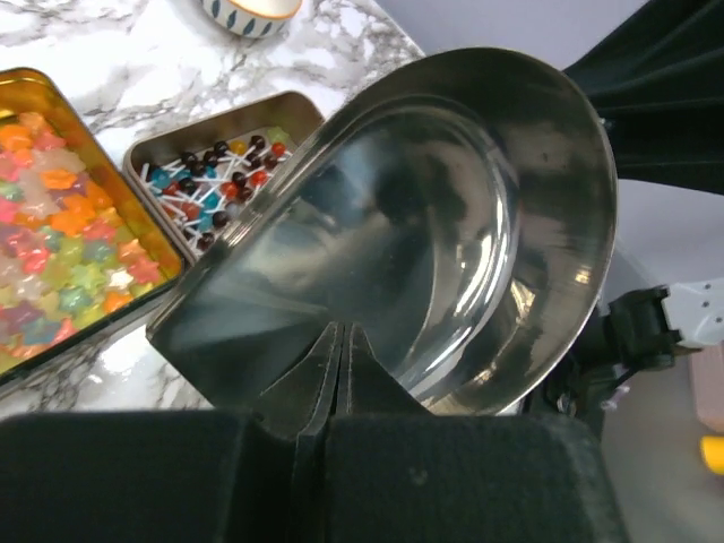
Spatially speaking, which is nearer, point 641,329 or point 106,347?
point 106,347

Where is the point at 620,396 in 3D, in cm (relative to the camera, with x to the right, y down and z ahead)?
(36.1, 16.9, 62.0)

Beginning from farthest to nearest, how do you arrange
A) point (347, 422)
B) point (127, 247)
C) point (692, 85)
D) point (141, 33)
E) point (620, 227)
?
point (620, 227) → point (141, 33) → point (127, 247) → point (692, 85) → point (347, 422)

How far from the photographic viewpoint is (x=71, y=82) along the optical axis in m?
0.351

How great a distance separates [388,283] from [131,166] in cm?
22.6

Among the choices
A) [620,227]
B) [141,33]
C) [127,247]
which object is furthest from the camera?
[620,227]

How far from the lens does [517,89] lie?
14.1cm

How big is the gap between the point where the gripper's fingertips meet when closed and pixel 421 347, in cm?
3.6

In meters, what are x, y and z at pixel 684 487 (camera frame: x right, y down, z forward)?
(0.463, 0.304, 0.635)

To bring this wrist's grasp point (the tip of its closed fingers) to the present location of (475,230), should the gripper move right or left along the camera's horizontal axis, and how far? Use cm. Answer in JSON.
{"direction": "right", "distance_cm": 4.9}

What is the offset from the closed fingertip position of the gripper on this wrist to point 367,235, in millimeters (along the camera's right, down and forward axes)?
(7, -33, 7)

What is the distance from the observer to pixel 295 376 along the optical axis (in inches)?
3.79

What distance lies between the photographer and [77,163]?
0.320m

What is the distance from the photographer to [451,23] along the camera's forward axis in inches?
25.51

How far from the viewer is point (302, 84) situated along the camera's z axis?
1.606ft

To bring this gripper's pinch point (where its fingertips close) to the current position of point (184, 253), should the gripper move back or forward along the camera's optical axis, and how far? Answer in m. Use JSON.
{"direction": "forward", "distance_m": 0.154}

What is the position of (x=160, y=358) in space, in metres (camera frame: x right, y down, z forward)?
(-0.149, 0.059, 0.321)

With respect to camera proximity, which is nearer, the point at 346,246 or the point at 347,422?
the point at 347,422

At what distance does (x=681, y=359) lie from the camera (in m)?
0.759

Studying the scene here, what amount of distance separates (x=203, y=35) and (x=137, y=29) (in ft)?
0.201

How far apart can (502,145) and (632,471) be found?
60.3cm

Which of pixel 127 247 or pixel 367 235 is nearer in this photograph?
pixel 367 235

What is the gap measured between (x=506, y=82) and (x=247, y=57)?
15.67 inches

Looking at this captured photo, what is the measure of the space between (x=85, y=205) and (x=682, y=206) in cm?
80.5

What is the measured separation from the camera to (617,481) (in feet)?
1.824

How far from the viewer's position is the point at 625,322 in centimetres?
50.0

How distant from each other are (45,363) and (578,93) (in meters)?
0.308
